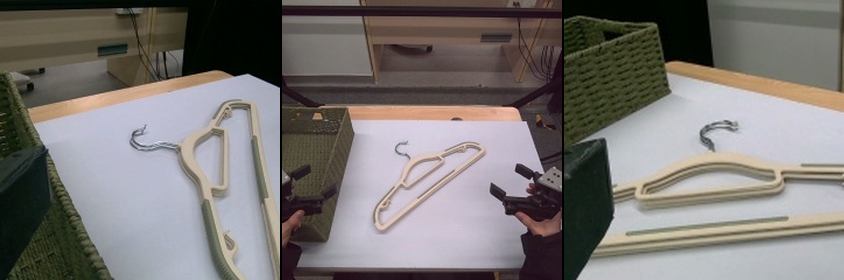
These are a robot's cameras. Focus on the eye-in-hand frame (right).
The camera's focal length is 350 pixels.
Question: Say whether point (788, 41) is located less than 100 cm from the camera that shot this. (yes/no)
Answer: no

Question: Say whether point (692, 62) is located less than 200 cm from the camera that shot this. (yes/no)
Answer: yes

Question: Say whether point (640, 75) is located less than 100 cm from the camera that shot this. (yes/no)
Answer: yes

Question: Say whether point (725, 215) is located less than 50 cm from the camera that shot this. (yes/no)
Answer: yes

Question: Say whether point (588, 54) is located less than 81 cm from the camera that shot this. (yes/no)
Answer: yes

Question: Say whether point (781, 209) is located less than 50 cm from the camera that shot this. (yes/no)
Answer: yes

